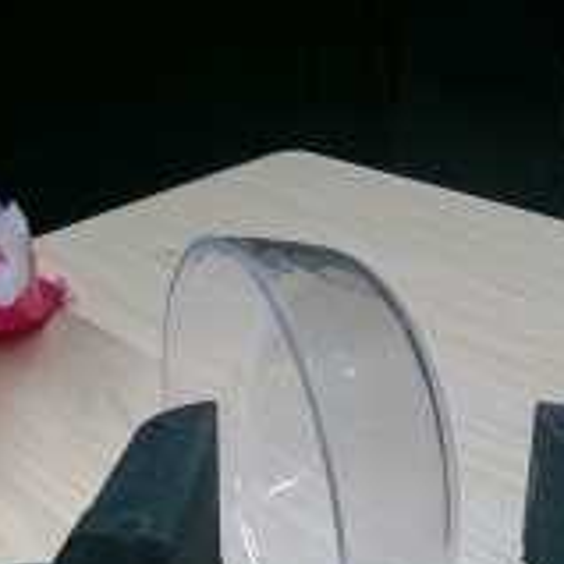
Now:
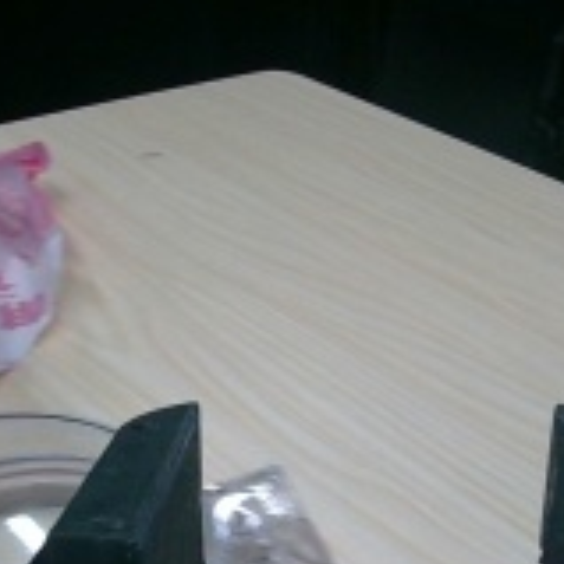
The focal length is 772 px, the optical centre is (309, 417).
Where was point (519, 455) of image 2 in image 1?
hidden
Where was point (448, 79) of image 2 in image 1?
[466, 128]
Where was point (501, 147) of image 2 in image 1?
[528, 186]
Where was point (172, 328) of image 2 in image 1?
hidden
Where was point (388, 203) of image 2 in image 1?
[405, 272]
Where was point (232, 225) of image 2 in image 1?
[250, 314]
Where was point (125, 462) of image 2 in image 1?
on the gripper
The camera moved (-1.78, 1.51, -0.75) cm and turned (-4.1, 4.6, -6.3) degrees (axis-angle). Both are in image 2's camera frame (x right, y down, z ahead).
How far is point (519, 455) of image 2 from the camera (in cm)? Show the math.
Same point in image 1: hidden, so can't triangulate
Depth ≈ 32.6 cm
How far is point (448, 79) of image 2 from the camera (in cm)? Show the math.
Same point in image 1: (466, 128)
Lens distortion: small
With the camera's turn undone = (466, 128) rotated by (4.1, -4.6, 6.3) degrees = (440, 84)
Shift in x = 440 - 448 = -8 px, too small to triangulate
Depth ≈ 153.8 cm
